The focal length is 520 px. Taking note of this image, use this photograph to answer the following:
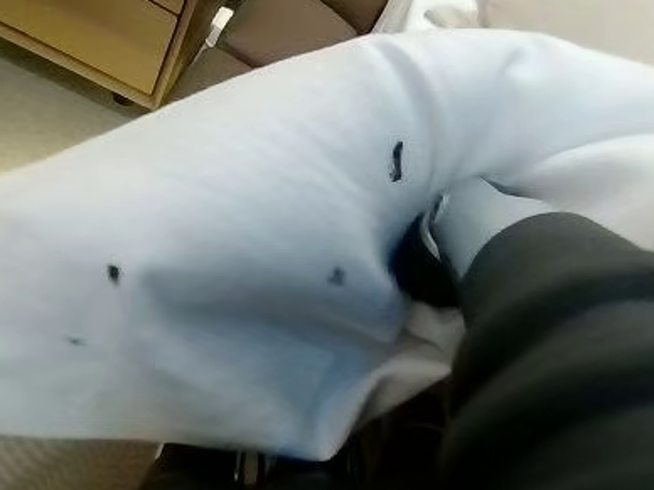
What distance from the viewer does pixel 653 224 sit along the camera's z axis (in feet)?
0.268

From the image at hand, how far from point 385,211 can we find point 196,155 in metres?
0.034

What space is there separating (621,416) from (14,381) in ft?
0.273

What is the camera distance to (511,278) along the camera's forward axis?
0.211 feet

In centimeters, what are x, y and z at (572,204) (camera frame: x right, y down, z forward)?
(4.5, -0.7, 9.0)

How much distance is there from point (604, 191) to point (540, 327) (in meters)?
0.045

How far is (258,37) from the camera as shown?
64.0cm

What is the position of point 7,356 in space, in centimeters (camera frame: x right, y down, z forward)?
(-4.7, 1.6, 8.3)

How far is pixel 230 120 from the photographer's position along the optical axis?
9.0 cm

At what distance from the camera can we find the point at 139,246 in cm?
8.1

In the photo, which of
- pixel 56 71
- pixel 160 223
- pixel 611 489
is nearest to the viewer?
pixel 611 489

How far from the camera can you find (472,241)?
0.084 metres

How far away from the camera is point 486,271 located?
72 millimetres

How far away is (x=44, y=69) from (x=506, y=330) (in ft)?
2.562

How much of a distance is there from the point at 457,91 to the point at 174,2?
23.51 inches

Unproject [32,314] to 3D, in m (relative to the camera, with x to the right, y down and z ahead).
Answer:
(-0.044, 0.010, 0.083)

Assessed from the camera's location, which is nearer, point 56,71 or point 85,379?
point 85,379

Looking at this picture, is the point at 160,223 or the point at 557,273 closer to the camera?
the point at 557,273

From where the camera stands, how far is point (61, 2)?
614 mm

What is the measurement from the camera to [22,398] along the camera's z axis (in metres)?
0.085

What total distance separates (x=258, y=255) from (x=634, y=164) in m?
0.068

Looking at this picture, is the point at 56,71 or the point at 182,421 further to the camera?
the point at 56,71

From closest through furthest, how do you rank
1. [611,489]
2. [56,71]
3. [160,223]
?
[611,489], [160,223], [56,71]
